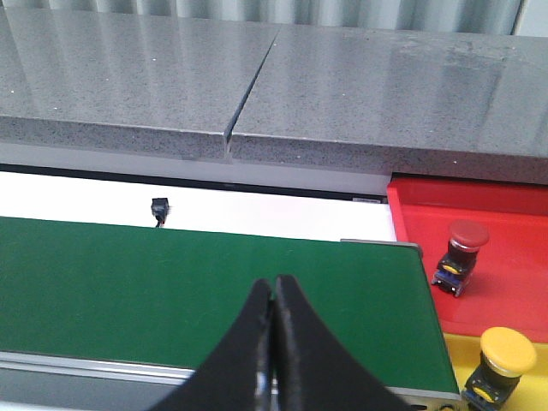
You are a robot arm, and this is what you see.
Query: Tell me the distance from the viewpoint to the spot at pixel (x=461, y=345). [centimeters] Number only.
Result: 37.5
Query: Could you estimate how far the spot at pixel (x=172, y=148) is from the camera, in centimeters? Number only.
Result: 56.1
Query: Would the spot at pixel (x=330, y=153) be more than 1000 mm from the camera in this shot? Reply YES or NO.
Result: NO
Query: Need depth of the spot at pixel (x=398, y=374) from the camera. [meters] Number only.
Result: 0.300
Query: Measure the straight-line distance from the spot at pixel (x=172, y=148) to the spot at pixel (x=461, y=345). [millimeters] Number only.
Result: 402
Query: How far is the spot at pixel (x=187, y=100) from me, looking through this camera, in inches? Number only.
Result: 24.5
